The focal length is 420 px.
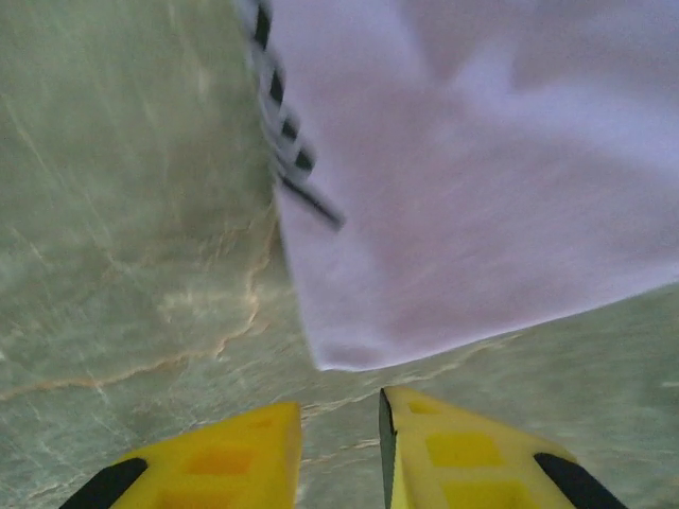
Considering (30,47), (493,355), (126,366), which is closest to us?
(30,47)

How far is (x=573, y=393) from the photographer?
0.17 metres

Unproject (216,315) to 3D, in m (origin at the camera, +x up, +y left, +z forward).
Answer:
(-0.020, 0.039, 0.139)

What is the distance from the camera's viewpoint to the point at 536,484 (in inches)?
2.17

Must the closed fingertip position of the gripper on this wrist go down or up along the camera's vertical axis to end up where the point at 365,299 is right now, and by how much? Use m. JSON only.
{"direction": "up", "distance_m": 0.020}

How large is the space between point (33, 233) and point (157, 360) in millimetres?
54

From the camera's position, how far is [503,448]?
0.212 feet

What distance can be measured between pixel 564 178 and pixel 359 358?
3.65 inches

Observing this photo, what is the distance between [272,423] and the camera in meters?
0.08

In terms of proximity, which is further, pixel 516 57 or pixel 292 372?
pixel 292 372

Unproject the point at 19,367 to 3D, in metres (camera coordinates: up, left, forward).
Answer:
(-0.036, 0.102, 0.134)

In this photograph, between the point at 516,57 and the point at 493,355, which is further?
the point at 493,355

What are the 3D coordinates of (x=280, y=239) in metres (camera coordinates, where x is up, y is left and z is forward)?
(0.005, 0.017, 0.133)

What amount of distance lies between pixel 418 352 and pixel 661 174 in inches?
4.02

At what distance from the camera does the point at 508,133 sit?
0.13 m

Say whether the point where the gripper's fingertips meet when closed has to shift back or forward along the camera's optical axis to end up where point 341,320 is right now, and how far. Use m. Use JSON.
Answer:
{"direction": "forward", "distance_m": 0.050}

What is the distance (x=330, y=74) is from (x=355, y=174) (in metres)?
0.03

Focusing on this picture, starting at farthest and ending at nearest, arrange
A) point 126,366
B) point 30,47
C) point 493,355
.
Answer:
point 493,355
point 126,366
point 30,47

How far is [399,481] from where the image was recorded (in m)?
0.07

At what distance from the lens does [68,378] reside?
0.453ft

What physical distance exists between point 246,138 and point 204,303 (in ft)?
0.18

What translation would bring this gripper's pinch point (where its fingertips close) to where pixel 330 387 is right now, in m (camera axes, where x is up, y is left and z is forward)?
(-0.014, 0.003, 0.061)

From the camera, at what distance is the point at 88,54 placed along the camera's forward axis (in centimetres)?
10.9

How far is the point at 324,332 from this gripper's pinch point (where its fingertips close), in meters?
0.05

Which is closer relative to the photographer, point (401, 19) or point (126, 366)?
point (401, 19)

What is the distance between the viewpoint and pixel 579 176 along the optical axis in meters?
0.14

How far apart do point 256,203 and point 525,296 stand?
0.10 m
